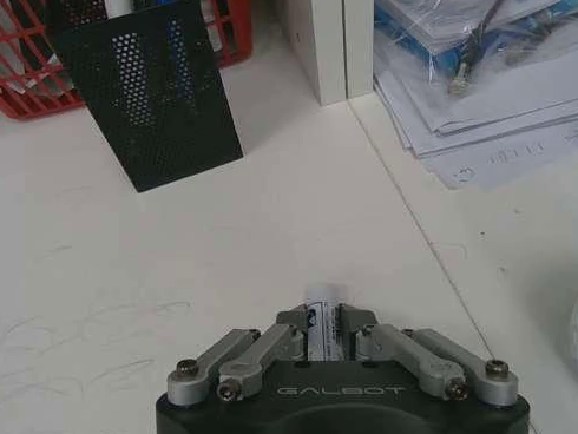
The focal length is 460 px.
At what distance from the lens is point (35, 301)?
258mm

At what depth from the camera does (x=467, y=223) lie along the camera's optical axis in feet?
0.825

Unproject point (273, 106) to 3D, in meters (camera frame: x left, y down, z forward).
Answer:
(0.011, -0.079, 0.330)

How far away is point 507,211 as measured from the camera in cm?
25.2

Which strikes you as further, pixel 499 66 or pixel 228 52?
pixel 228 52

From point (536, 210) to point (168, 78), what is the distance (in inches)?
8.36

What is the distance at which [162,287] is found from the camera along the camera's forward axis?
25.3cm

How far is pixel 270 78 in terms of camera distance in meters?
0.350

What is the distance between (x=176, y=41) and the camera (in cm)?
23.2

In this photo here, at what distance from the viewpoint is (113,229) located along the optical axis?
28.2 cm

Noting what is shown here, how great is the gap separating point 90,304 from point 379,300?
0.154 metres

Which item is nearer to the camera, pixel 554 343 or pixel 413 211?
pixel 554 343

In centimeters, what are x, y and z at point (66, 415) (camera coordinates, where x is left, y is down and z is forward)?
(10.4, 9.3, 21.7)

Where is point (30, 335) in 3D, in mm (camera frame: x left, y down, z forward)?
(136, 62, 245)

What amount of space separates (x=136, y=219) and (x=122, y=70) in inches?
3.59

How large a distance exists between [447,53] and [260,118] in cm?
13.1

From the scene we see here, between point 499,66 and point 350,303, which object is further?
point 499,66

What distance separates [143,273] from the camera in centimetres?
26.0

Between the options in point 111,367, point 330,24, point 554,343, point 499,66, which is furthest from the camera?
point 499,66

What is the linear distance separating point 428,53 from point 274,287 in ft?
0.609

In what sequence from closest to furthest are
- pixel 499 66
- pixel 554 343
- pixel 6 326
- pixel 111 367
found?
pixel 554 343
pixel 111 367
pixel 6 326
pixel 499 66

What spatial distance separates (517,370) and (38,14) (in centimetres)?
33.2

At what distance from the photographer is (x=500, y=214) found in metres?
0.252
